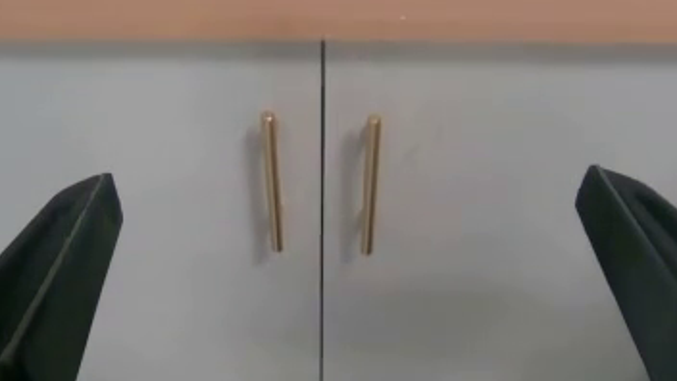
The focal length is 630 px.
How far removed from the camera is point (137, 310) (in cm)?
60.8

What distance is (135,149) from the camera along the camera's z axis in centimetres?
45.7

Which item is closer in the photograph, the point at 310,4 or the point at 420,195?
the point at 310,4

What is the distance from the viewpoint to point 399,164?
466mm

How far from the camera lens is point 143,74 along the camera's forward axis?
0.413 meters

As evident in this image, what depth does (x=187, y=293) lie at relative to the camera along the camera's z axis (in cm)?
58.7

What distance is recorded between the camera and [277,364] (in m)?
0.670

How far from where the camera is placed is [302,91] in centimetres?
42.3

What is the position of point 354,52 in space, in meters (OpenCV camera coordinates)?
(0.010, -0.087, 0.406)

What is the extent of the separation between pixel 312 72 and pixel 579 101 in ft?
0.591

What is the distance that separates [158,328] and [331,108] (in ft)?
1.084

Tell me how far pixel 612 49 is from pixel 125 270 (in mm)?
433

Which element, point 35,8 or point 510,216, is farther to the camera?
point 510,216

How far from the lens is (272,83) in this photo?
0.420 metres

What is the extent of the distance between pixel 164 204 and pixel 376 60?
209 mm

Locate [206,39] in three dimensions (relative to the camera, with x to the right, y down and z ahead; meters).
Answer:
(-0.083, -0.095, 0.398)

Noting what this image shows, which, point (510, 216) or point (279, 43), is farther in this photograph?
point (510, 216)

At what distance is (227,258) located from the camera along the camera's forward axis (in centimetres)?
54.7

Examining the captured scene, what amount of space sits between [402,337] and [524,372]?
14.2cm

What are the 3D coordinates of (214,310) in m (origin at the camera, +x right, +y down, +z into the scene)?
(-0.121, 0.117, 0.603)

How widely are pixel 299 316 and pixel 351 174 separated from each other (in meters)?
0.192
